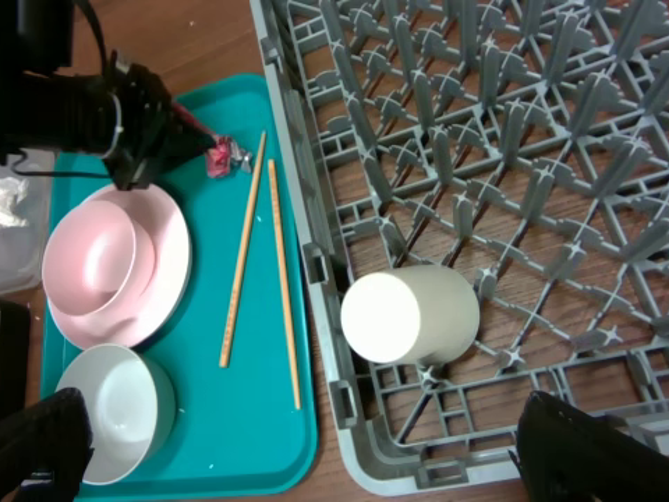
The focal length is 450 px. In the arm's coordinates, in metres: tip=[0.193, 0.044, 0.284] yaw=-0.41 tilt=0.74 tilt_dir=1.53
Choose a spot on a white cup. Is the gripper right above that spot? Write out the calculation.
White cup: at (411, 304)
Spot straight below the gripper: (416, 378)
Offset right in the image: about 0.008 m
Offset up in the image: about 0.045 m
Image right, in the arm's axes = (cos(yaw), sin(yaw)) = (cos(-0.41), sin(-0.41)) = (0.917, -0.399)
Image up, in the arm's axes = (-sin(yaw), cos(yaw)) = (0.399, 0.917)
Move = offset right * image right + offset up * image up = 0.008 * (0.917, -0.399) + 0.045 * (0.399, 0.917) = (0.025, 0.038) m
Target = tip + move = (0.193, 0.044) + (0.025, 0.038) = (0.218, 0.082) m
Distance to move = sqrt(0.025^2 + 0.038^2) = 0.045 m
Lined up (within 0.02 m)? 0.045 >= 0.02, so no
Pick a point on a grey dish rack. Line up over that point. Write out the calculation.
Grey dish rack: at (462, 106)
Spot straight below the gripper: (416, 378)
Offset right in the image: about 0.053 m
Offset up in the image: about 0.235 m
Image right, in the arm's axes = (cos(yaw), sin(yaw)) = (cos(-0.41), sin(-0.41)) = (0.917, -0.399)
Image up, in the arm's axes = (-sin(yaw), cos(yaw)) = (0.399, 0.917)
Move = offset right * image right + offset up * image up = 0.053 * (0.917, -0.399) + 0.235 * (0.399, 0.917) = (0.142, 0.194) m
Target = tip + move = (0.193, 0.044) + (0.142, 0.194) = (0.335, 0.238) m
Distance to move = sqrt(0.142^2 + 0.194^2) = 0.240 m
Lined up before the move (within 0.02 m)? 0.240 >= 0.02, so no
